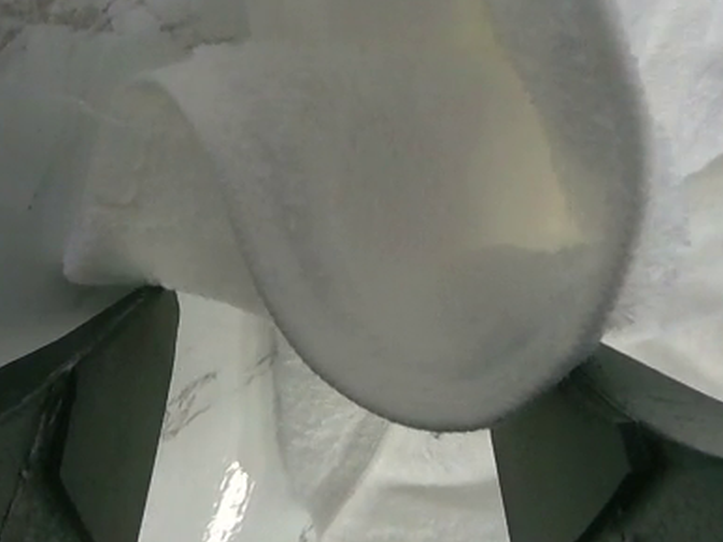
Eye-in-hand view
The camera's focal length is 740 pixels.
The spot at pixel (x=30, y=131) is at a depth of 11.7 cm.
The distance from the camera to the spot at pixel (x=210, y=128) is 11.7 cm.
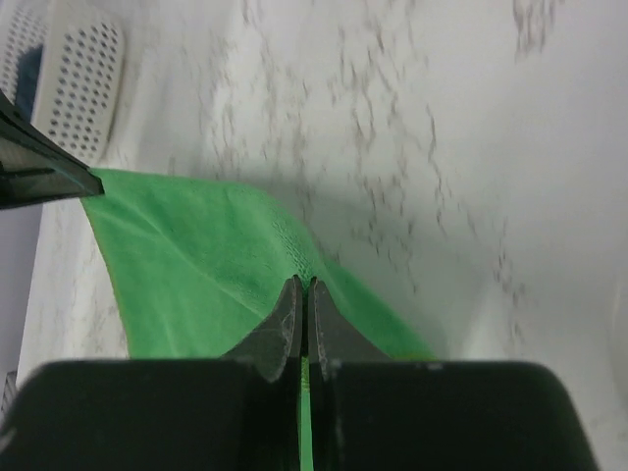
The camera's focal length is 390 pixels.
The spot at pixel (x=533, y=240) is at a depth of 16.6 cm.
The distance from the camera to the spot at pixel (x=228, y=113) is 32.3 cm.
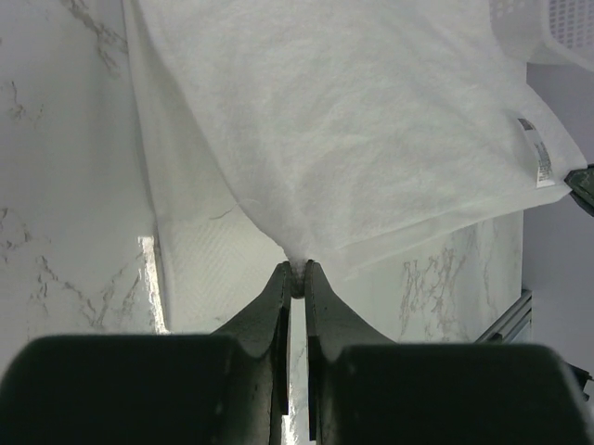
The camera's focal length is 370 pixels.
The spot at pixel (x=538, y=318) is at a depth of 82.8 cm.
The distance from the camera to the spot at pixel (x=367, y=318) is 40.2 cm.
